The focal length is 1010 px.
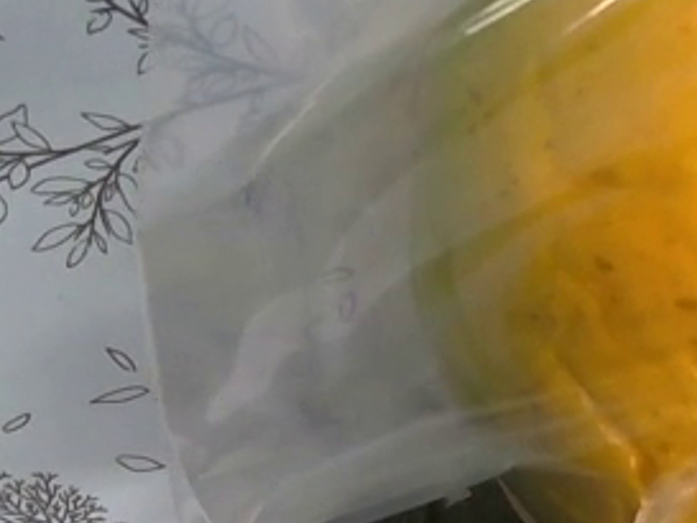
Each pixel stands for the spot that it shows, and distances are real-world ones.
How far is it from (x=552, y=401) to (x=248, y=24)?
0.170 feet

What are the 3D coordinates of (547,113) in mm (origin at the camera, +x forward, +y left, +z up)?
(99, -20, 15)

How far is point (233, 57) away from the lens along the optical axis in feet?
0.370

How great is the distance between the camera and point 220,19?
4.33 inches

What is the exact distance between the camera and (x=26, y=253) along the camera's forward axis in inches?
4.94

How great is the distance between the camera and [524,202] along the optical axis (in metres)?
0.101

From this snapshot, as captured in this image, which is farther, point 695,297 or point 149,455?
point 149,455

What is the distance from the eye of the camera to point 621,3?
0.096 m

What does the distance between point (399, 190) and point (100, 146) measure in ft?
0.113

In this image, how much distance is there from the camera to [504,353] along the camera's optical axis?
0.107 metres

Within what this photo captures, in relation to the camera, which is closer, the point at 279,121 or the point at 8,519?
the point at 279,121

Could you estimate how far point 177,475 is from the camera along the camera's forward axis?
0.500 feet

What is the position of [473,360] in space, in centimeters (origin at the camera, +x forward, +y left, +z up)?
(11.1, -1.4, -1.1)

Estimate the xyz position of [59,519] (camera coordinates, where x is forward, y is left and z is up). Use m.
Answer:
(0.155, 0.044, -0.040)

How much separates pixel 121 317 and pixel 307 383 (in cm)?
2.6

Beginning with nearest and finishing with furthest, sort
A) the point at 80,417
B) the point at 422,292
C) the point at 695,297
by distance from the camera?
the point at 695,297 → the point at 422,292 → the point at 80,417

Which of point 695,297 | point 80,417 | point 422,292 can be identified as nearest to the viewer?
point 695,297

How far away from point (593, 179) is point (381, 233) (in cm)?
3.2

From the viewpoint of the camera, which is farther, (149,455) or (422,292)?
(149,455)

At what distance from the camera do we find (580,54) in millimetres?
98

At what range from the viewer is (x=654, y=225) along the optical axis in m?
0.095
